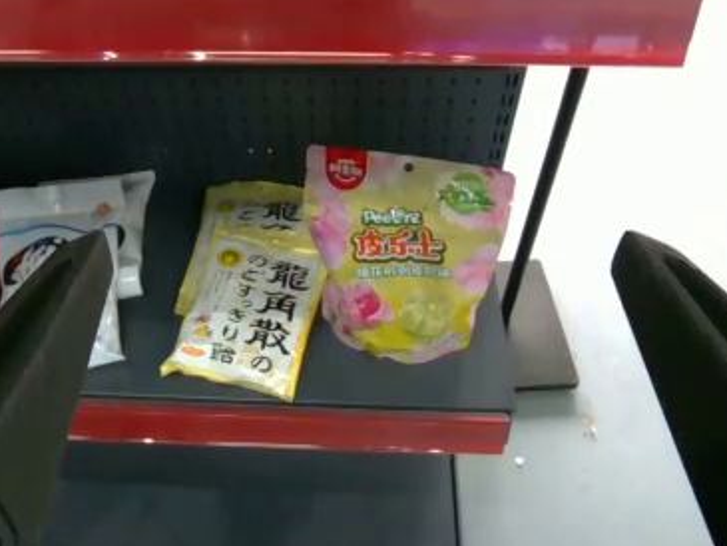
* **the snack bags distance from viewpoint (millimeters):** 666
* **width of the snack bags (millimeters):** 120
